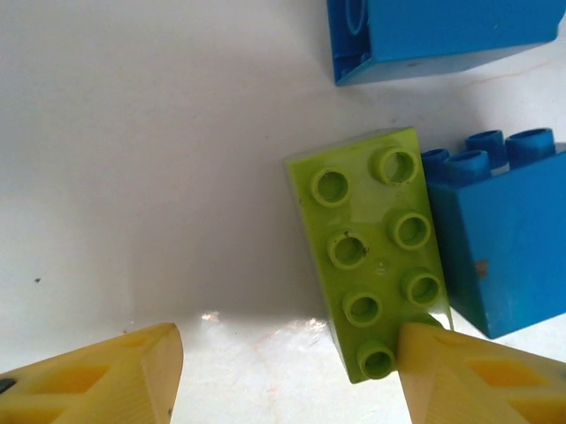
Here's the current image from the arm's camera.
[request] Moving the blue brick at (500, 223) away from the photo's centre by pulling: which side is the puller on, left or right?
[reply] Right.
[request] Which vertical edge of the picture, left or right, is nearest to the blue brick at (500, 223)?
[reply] Right.
